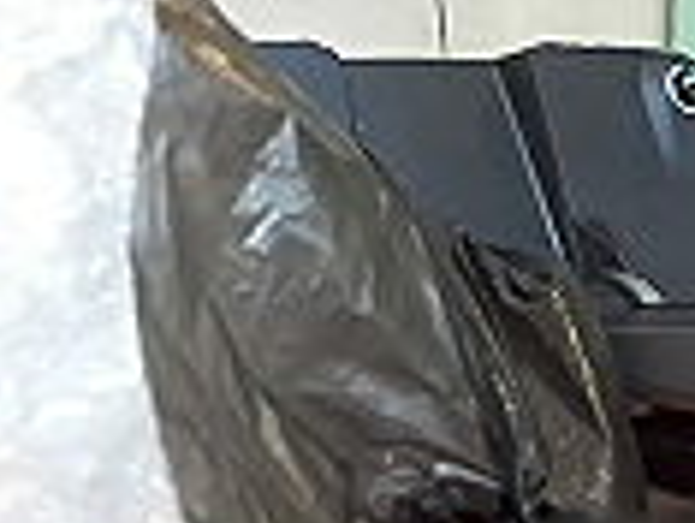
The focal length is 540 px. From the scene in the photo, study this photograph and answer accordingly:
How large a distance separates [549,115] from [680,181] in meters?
0.157

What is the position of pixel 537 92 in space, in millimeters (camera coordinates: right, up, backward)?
(186, 165, -512)

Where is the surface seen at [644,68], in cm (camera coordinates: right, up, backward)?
(31.2, 20.4, -54.2)

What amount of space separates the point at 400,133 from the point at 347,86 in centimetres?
6.5

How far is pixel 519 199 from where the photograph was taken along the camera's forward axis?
0.510m

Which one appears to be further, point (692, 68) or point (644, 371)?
point (692, 68)

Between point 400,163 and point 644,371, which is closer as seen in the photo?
point 644,371

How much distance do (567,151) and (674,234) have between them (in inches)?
5.43

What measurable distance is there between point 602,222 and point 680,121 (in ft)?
0.527

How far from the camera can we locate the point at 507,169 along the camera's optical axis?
519 mm

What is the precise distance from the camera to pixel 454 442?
0.119m

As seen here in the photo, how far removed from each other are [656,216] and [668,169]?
0.186ft

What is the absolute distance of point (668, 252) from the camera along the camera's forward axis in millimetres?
501

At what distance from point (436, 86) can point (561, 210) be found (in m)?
0.175

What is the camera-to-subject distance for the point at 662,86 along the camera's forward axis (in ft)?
1.772

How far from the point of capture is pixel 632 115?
52.7 cm

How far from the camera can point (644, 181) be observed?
0.512 m

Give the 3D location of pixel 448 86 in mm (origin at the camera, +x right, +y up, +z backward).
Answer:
(102, 177, -538)

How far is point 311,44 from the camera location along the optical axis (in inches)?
18.66

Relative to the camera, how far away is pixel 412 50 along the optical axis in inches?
31.54
